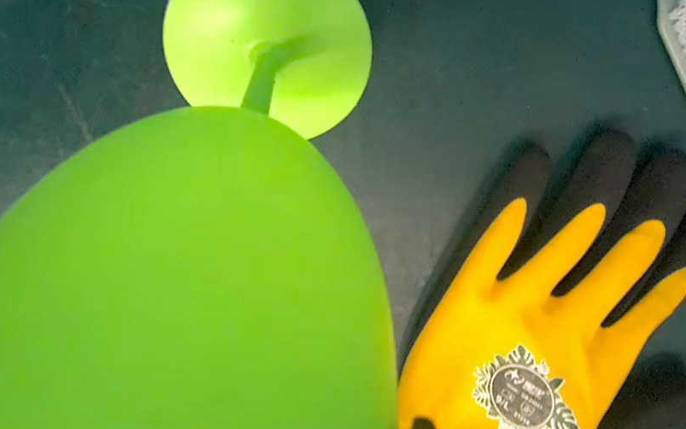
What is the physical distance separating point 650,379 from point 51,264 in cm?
29.4

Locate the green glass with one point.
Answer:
(138, 320)

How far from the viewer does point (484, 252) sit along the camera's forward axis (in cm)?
25.3

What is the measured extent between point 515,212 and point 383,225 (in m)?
0.062

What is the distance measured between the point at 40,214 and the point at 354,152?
184 mm

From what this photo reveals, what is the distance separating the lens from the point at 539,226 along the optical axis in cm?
26.0

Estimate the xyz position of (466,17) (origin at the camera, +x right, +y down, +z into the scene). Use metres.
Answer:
(0.055, -0.083, 0.243)

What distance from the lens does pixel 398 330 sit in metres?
0.291

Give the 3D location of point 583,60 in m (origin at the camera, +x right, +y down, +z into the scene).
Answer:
(0.109, -0.066, 0.247)

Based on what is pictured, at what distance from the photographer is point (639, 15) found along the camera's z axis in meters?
0.241

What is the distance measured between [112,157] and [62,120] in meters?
0.187

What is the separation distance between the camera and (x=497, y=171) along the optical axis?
0.264m

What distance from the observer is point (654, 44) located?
24.4 centimetres

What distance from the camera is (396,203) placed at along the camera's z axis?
0.271 meters

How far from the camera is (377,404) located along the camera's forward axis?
0.083 m
